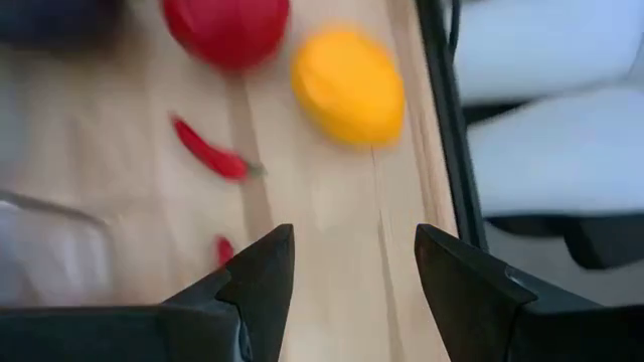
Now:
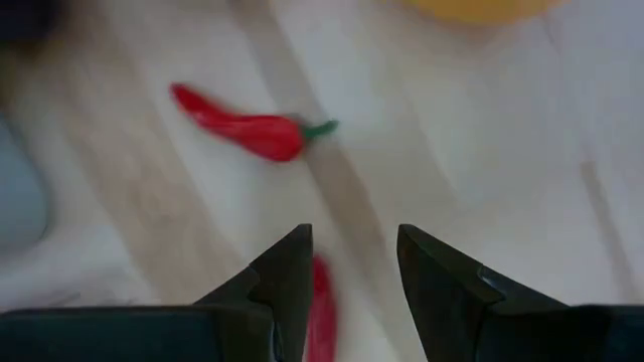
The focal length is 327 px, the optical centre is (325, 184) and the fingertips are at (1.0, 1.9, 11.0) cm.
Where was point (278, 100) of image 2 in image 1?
[235, 145]
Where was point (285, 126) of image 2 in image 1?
[235, 160]
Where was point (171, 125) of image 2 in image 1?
[158, 136]
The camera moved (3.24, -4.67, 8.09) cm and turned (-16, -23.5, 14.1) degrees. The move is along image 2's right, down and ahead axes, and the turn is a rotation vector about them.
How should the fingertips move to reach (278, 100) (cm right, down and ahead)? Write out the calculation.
Same point in image 1: (235, 145)
Lens distortion: small
Without the rotation = (235, 145) rotated by (16, 23.5, -14.1) degrees = (351, 57)
Disparity in x = 351 - 278 = 73 px
Pixels from centre = 351 - 325 = 26 px
Depth = (focal length * move right - pixels from centre * move ahead) / disparity = (327 * 3.24 - 26 * 8.09) / 73 = (1059.48 - 210.34) / 73 = 849.14 / 73 = 11.6 cm
Right of the camera = (x - centre x) * depth / focal length = (278 - 325) * 11.6 / 327 = -1.7 cm
Down from the camera = (y - centre y) * depth / focal length = (100 - 184) * 11.6 / 327 = -3.0 cm
From the fingertips = (right, down, depth) - fingertips = (-1.7, -3.0, 11.6) - (1.0, 1.9, 11.0) = (-2.7, -4.9, 0.6) cm
Between the fingers? no
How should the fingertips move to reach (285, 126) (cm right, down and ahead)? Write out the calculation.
Same point in image 1: (235, 160)
Lens distortion: small
Without the rotation = (235, 160) rotated by (16, 23.5, -14.1) degrees = (355, 73)
Disparity in x = 355 - 285 = 70 px
Pixels from centre = 355 - 325 = 30 px
Depth = (focal length * move right - pixels from centre * move ahead) / disparity = (327 * 3.24 - 30 * 8.09) / 70 = (1059.48 - 242.7) / 70 = 816.78 / 70 = 11.7 cm
Right of the camera = (x - centre x) * depth / focal length = (285 - 325) * 11.7 / 327 = -1.4 cm
Down from the camera = (y - centre y) * depth / focal length = (126 - 184) * 11.7 / 327 = -2.1 cm
From the fingertips = (right, down, depth) - fingertips = (-1.4, -2.1, 11.7) - (1.0, 1.9, 11.0) = (-2.4, -4.0, 0.7) cm
Between the fingers? no
